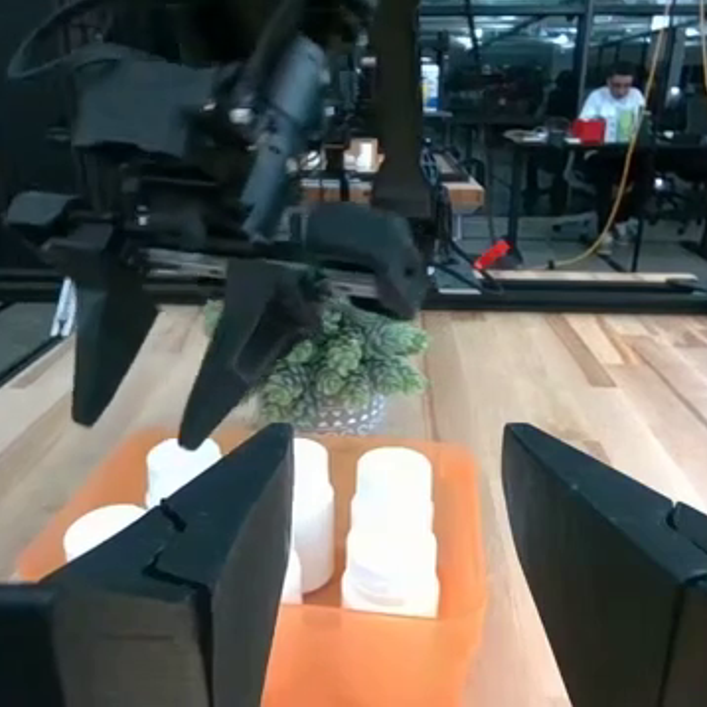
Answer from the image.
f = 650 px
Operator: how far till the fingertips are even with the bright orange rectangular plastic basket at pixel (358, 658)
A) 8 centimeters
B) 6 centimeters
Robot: A
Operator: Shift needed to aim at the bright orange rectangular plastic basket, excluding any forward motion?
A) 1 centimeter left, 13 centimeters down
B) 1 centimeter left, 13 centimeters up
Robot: A
